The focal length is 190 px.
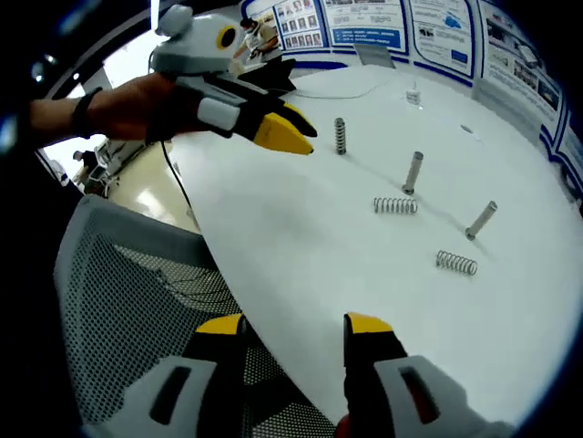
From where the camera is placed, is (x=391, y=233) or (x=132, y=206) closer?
(x=391, y=233)

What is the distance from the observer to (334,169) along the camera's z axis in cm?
25.8

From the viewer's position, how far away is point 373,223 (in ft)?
0.650

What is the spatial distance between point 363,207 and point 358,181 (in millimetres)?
45

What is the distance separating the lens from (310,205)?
227mm

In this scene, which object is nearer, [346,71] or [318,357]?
[318,357]

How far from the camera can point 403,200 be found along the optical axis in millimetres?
197

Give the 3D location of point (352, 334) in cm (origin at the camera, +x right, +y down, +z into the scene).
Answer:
(2.9, 5.4, 8.2)

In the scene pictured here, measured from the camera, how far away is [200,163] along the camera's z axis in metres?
0.343

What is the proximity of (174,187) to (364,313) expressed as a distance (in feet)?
7.008

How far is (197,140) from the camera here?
0.429 meters

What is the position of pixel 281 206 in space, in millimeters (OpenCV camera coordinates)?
(-17, -23, 235)

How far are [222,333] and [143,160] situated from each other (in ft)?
13.007

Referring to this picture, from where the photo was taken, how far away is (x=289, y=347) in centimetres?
14.3

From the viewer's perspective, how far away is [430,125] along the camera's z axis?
0.996ft

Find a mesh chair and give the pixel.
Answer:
[138, 291]

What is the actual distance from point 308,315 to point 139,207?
244.5 centimetres

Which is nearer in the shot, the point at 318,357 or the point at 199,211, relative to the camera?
the point at 318,357
